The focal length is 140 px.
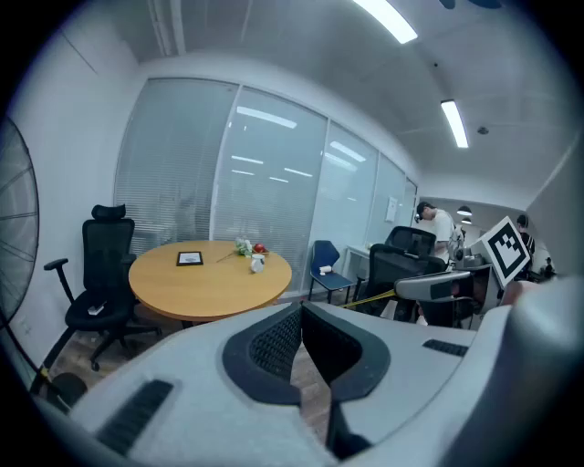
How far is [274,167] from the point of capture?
1318 mm

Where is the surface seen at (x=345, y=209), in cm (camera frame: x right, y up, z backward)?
(68.5, 33.2, -177.9)

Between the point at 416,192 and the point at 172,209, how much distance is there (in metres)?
4.566

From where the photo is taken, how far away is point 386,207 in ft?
7.133

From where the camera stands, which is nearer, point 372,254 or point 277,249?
point 372,254

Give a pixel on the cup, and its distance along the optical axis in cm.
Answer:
(256, 264), 73.2 cm

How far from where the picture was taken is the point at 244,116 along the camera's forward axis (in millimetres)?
1073

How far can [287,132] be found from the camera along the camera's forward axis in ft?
4.203

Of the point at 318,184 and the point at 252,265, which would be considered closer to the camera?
the point at 252,265

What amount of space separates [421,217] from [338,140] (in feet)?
4.614

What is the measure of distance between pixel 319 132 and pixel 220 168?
3.923 feet

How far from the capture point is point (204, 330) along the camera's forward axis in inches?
2.25

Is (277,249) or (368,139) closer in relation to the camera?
(277,249)

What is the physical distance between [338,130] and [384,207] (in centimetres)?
148.7

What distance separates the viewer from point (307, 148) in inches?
55.29

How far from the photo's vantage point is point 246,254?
3.159 feet

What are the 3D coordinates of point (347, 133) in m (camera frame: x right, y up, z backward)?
(0.714, 1.365, -1.563)

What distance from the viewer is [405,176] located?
2.320 meters
